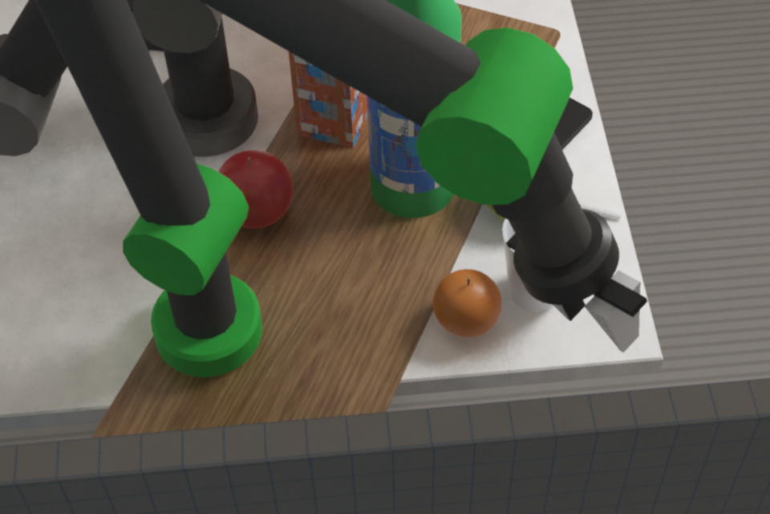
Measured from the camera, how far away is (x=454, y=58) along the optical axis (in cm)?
83.6

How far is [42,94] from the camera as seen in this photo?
1.32 m

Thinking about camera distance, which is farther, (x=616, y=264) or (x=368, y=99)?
(x=368, y=99)

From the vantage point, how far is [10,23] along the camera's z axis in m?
1.54

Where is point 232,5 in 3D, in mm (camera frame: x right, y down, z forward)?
(-97, -160, 845)

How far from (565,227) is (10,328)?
0.62 metres

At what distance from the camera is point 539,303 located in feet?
4.18

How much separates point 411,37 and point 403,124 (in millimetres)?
411

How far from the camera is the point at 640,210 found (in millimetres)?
2194

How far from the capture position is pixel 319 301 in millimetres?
1296

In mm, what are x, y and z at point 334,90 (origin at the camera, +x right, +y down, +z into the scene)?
(-51, -169, 1352)

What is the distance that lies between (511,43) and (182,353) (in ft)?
1.68

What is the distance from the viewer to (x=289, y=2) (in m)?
0.83

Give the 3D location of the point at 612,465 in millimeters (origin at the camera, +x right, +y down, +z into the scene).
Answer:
(109, 100, 638)

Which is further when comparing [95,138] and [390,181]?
[95,138]

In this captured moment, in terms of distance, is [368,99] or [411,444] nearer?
[411,444]

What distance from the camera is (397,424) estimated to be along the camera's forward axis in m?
0.61

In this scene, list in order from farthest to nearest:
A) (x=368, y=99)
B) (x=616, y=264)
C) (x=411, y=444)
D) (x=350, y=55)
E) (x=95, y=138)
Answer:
1. (x=95, y=138)
2. (x=368, y=99)
3. (x=616, y=264)
4. (x=350, y=55)
5. (x=411, y=444)

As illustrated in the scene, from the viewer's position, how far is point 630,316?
3.154 feet

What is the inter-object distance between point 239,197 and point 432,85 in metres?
0.35

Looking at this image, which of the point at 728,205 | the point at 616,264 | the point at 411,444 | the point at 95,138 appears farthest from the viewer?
the point at 728,205

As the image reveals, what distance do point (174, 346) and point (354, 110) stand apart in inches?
12.81

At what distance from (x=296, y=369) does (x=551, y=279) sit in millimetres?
387
